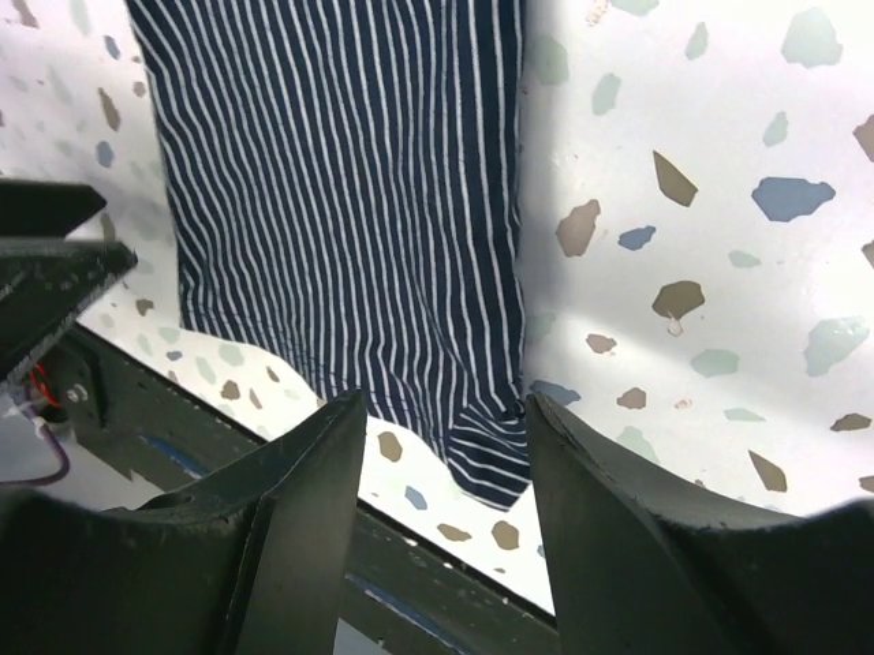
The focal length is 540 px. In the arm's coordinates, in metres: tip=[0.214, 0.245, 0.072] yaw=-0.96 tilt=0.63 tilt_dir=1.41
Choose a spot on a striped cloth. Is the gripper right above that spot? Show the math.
Striped cloth: at (337, 133)
Spot straight below the gripper: (518, 323)
Gap right in the image ≈ -0.076 m
Gap up in the image ≈ 0.063 m
Image right, in the arm's axes = (cos(yaw), sin(yaw)) = (cos(-0.96), sin(-0.96)) = (0.574, -0.819)
Image up, in the arm's axes = (-sin(yaw), cos(yaw)) = (0.819, 0.574)
Move = gap right × image right + gap up × image up = -0.076 × (0.574, -0.819) + 0.063 × (0.819, 0.574) = (0.008, 0.098) m
Target = tip + move = (0.214, 0.245) + (0.008, 0.098) = (0.222, 0.343) m
Length of the move = √(0.008² + 0.098²) = 0.098 m
Lined up (within 0.02 m)? 0.098 ≥ 0.02, so no
